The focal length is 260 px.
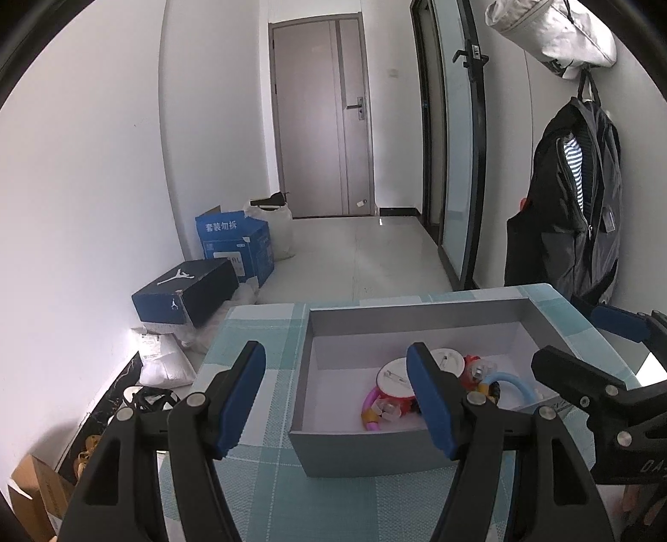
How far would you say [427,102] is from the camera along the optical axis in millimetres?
1570

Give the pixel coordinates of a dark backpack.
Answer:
[569, 217]

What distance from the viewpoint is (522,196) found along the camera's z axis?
1.990 ft

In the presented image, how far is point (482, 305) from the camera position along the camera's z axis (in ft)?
0.576

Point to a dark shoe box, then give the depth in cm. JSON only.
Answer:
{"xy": [185, 297], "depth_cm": 68.7}

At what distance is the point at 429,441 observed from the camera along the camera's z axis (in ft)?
0.323

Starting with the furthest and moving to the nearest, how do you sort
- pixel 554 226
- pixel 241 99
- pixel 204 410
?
pixel 241 99, pixel 554 226, pixel 204 410

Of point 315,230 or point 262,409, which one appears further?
point 315,230

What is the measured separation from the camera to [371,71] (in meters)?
1.750

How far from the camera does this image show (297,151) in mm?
2142

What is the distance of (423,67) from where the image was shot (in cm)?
145.1

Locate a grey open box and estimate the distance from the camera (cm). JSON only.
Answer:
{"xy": [360, 453], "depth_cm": 10.4}

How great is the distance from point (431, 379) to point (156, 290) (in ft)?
2.935

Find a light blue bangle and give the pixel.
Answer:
(512,379)

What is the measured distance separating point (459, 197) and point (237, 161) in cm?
138.6

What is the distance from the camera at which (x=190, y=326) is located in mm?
703

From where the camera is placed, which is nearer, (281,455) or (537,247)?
(281,455)

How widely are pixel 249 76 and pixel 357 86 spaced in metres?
0.892

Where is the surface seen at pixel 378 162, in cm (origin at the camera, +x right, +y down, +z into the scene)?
(38.8, -93.6, 211.1)

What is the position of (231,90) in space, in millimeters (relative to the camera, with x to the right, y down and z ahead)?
(-682, -1220, 1364)

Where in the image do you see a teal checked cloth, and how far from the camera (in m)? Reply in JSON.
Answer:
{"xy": [266, 481], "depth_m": 0.120}

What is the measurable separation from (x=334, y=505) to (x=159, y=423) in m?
0.113

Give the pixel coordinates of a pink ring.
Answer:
(369, 402)
